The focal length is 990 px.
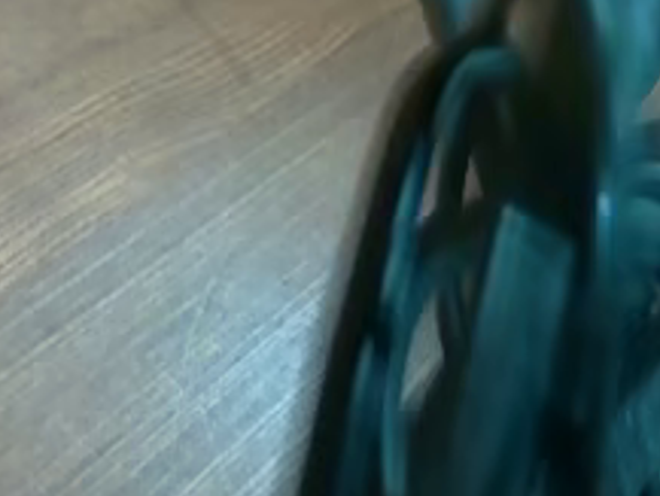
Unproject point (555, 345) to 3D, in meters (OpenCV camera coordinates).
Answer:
(0.022, 0.009, 0.093)

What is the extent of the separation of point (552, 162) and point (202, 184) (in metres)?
0.283

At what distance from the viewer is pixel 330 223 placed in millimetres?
393

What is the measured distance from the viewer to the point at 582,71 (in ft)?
0.319

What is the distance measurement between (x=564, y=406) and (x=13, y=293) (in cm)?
25.7

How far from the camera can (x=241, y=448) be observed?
333mm

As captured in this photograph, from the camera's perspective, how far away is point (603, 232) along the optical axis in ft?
0.310

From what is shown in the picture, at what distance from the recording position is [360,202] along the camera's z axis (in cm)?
40.4

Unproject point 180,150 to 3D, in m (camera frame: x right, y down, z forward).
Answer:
(-0.054, -0.036, 0.373)

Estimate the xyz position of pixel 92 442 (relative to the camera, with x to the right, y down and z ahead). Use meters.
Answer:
(-0.072, 0.060, 0.311)

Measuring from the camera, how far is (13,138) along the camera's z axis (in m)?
0.343

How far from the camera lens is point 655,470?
9.7cm

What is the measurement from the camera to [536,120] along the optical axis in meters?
0.099

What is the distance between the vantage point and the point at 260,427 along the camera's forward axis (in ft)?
1.117
